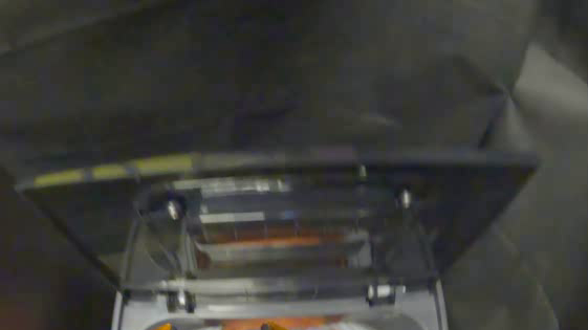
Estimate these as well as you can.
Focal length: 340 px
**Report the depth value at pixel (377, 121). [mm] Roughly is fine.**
744 millimetres

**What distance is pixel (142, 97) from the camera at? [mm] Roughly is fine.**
594 millimetres

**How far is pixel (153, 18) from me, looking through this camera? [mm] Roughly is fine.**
446 millimetres

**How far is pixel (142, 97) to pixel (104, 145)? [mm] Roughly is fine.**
188 millimetres

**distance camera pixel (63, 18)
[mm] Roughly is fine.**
372 millimetres

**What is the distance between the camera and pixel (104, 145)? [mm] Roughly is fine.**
679 millimetres

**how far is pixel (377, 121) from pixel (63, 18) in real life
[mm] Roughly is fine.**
654 millimetres

